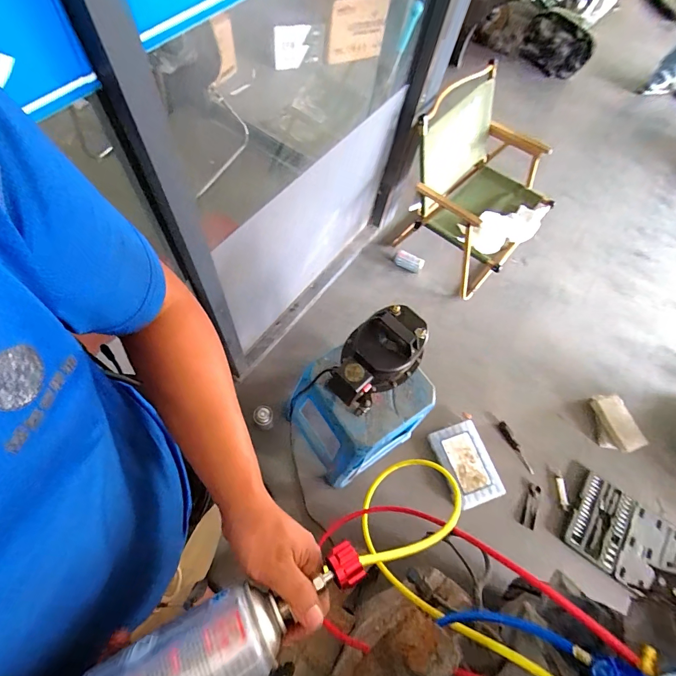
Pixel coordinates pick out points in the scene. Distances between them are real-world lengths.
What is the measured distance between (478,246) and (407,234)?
0.977 feet

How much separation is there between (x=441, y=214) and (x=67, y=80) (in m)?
1.268

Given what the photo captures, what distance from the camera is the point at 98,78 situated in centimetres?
41.4

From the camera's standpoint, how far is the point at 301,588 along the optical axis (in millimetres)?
269

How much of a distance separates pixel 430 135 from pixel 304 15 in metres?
1.283

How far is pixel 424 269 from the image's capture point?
1.732 metres

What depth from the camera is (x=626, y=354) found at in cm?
166.6

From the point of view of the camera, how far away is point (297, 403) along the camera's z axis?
44.27 inches

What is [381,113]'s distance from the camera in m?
1.097

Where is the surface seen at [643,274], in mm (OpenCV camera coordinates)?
(1597, -327, 1960)

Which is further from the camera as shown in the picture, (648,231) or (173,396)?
(648,231)

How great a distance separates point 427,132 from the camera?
1281mm

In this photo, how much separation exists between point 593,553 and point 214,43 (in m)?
2.419

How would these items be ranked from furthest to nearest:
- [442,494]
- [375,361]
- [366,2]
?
[366,2] > [442,494] > [375,361]

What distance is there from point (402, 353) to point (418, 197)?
3.369ft

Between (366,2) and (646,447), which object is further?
(366,2)

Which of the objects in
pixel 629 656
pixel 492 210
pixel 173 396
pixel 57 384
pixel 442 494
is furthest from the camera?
pixel 492 210

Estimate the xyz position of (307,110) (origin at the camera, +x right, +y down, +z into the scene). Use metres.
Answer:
(-0.156, -1.121, 1.814)

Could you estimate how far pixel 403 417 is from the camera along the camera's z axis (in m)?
0.897

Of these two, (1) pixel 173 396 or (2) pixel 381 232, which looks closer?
(1) pixel 173 396

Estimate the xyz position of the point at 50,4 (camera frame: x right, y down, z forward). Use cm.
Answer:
(-27.9, -32.3, 35.1)

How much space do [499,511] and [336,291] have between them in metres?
1.087

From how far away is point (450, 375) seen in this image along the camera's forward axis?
4.890 feet
